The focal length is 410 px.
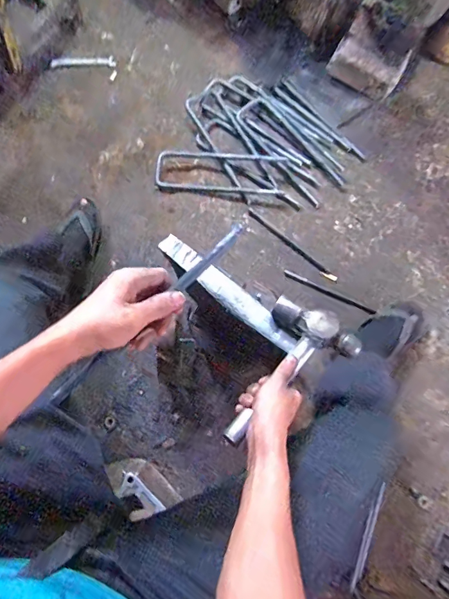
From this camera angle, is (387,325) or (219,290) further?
(387,325)

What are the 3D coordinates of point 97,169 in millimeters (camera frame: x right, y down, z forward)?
(-363, -362, 1130)

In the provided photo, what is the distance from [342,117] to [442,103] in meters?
0.31

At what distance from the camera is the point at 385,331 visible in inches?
40.18

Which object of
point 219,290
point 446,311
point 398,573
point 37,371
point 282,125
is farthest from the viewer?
point 282,125

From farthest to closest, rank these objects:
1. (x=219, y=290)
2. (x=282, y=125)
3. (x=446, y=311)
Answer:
(x=282, y=125), (x=446, y=311), (x=219, y=290)

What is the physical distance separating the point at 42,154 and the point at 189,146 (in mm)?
421

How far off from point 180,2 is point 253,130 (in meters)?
0.51

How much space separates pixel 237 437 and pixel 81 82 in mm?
1173

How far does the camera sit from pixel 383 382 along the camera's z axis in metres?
0.96

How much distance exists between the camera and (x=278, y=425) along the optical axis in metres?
0.52

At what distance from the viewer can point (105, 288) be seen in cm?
40.7

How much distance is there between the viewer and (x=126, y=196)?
1112mm

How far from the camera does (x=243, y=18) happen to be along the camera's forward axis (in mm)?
1293

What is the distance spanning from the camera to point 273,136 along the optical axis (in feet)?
3.96

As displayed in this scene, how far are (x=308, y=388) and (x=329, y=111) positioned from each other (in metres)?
0.83

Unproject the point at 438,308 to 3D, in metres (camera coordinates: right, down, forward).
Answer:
(0.526, 0.028, 1.098)

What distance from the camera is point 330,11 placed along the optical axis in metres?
1.21

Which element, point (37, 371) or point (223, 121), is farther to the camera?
point (223, 121)

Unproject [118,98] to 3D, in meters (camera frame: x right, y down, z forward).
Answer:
(-0.324, -0.602, 1.222)

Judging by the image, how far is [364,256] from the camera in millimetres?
1132

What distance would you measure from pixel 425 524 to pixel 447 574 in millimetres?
127

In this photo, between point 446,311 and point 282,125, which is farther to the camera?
point 282,125
